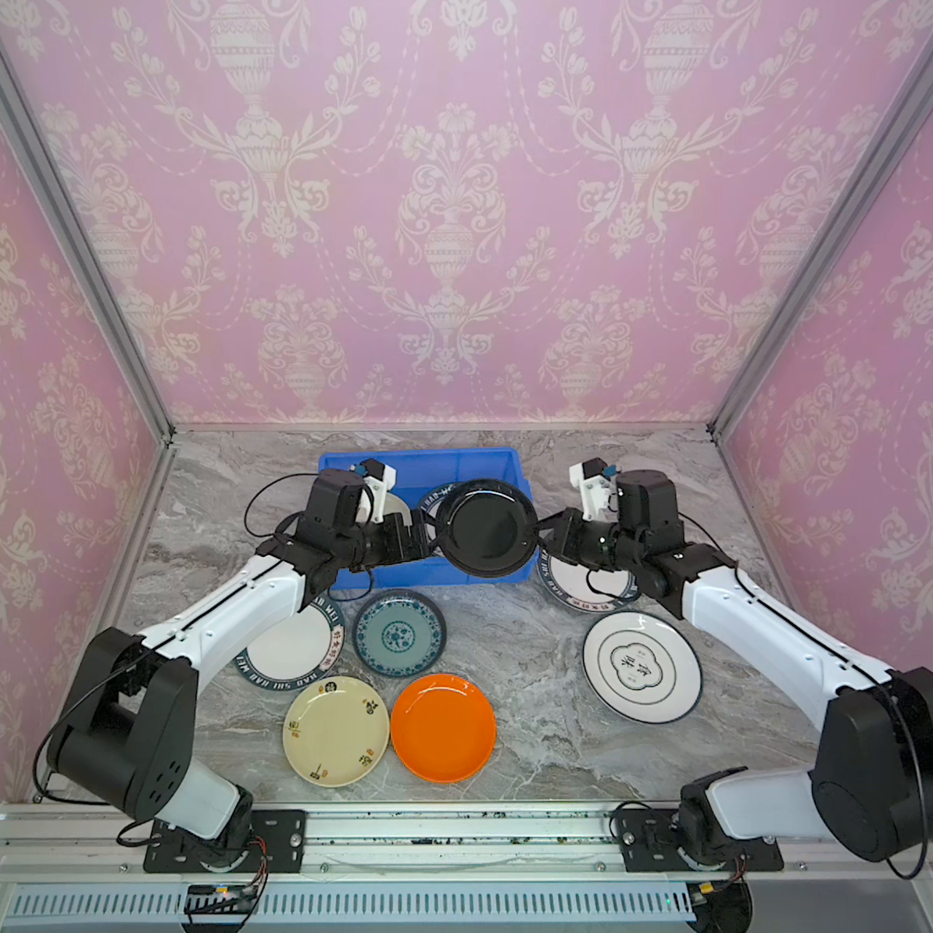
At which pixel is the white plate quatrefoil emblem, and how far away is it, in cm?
(644, 666), 89.9 cm
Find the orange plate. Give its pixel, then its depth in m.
(443, 727), 0.830 m
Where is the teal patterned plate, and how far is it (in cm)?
(398, 634), 93.8 cm
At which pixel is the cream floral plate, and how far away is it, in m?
(336, 732), 0.841 m
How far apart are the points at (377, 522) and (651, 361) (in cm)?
69.9
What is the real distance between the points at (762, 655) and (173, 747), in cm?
51.6
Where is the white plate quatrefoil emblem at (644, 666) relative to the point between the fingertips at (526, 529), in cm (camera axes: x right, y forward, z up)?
19.2, 4.6, -21.6
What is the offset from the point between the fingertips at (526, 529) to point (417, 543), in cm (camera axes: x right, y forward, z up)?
-16.1, -9.1, -1.1
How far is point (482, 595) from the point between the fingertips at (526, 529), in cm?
18.8
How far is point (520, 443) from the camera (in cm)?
121.4
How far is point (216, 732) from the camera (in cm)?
85.1
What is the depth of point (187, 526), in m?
1.083
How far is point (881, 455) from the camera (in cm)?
85.8
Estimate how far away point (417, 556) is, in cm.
76.2
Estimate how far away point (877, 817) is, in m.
0.420
